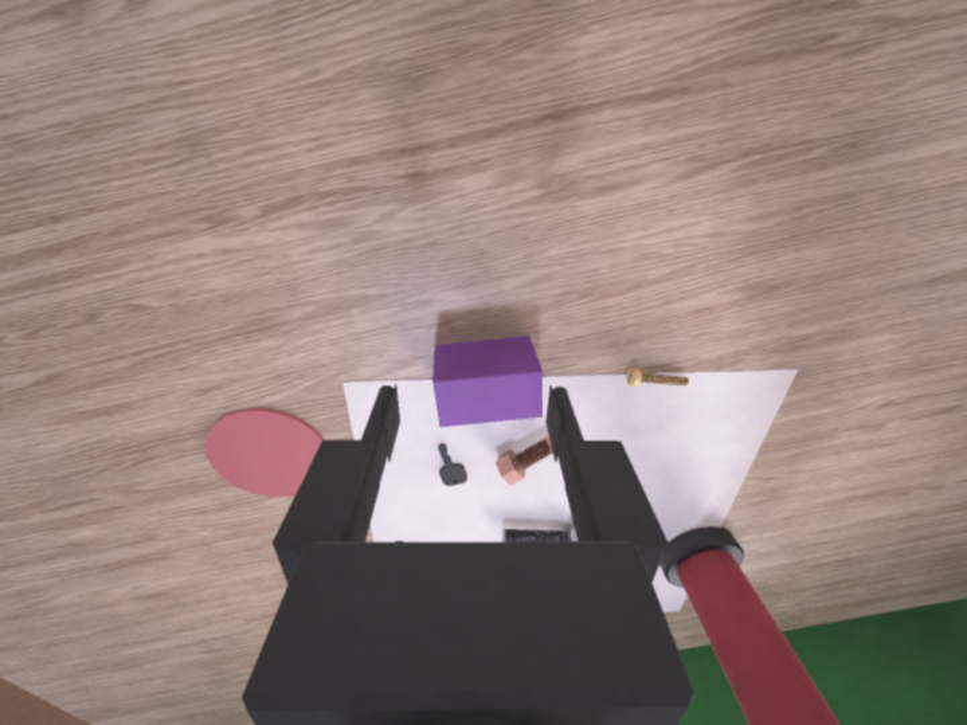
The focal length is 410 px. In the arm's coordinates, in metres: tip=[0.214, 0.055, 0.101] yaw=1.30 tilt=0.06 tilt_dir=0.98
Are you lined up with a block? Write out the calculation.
Block: at (486, 381)
Spot straight below the gripper: (463, 290)
Offset right in the image ≈ 0.014 m
Offset up in the image ≈ -0.043 m
Image right, in the arm's axes = (cos(yaw), sin(yaw)) = (cos(1.30), sin(1.30)) = (0.267, 0.964)
Image up, in the arm's axes = (-sin(yaw), cos(yaw)) = (-0.964, 0.267)
Move = offset right × image right + offset up × image up = 0.014 × (0.267, 0.964) + (-0.043) × (-0.964, 0.267) = (0.045, 0.002) m
Target = tip + move = (0.214, 0.055) + (0.045, 0.002) = (0.259, 0.057) m
Distance to move = √(0.045² + 0.002²) = 0.045 m
Lined up (within 0.02 m)? 0.045 ≥ 0.02, so no
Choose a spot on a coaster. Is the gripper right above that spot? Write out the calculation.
Coaster: at (262, 450)
Spot straight below the gripper: (463, 290)
Offset right in the image ≈ -0.171 m
Offset up in the image ≈ -0.141 m
Image right, in the arm's axes = (cos(yaw), sin(yaw)) = (cos(1.30), sin(1.30)) = (0.267, 0.964)
Image up, in the arm's axes = (-sin(yaw), cos(yaw)) = (-0.964, 0.267)
Move = offset right × image right + offset up × image up = -0.171 × (0.267, 0.964) + (-0.141) × (-0.964, 0.267) = (0.090, -0.202) m
Target = tip + move = (0.214, 0.055) + (0.090, -0.202) = (0.304, -0.147) m
Distance to move = √(0.090² + (-0.202)²) = 0.221 m
Lined up (within 0.02 m)? 0.221 ≥ 0.02, so no
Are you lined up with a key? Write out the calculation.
Key: at (450, 469)
Spot straight below the gripper: (463, 290)
Offset right in the image ≈ -0.012 m
Offset up in the image ≈ -0.169 m
Image right, in the arm's axes = (cos(yaw), sin(yaw)) = (cos(1.30), sin(1.30)) = (0.267, 0.964)
Image up, in the arm's axes = (-sin(yaw), cos(yaw)) = (-0.964, 0.267)
Move = offset right × image right + offset up × image up = -0.012 × (0.267, 0.964) + (-0.169) × (-0.964, 0.267) = (0.160, -0.057) m
Target = tip + move = (0.214, 0.055) + (0.160, -0.057) = (0.374, -0.002) m
Distance to move = √(0.160² + (-0.057)²) = 0.170 m
Lined up (within 0.02 m)? 0.170 ≥ 0.02, so no
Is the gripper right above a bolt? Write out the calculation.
Bolt: at (521, 459)
Spot straight below the gripper: (463, 290)
Offset right in the image ≈ 0.050 m
Offset up in the image ≈ -0.148 m
Image right, in the arm's axes = (cos(yaw), sin(yaw)) = (cos(1.30), sin(1.30)) = (0.267, 0.964)
Image up, in the arm's axes = (-sin(yaw), cos(yaw)) = (-0.964, 0.267)
Move = offset right × image right + offset up × image up = 0.050 × (0.267, 0.964) + (-0.148) × (-0.964, 0.267) = (0.156, 0.009) m
Target = tip + move = (0.214, 0.055) + (0.156, 0.009) = (0.370, 0.064) m
Distance to move = √(0.156² + 0.009²) = 0.156 m
Lined up (within 0.02 m)? 0.156 ≥ 0.02, so no
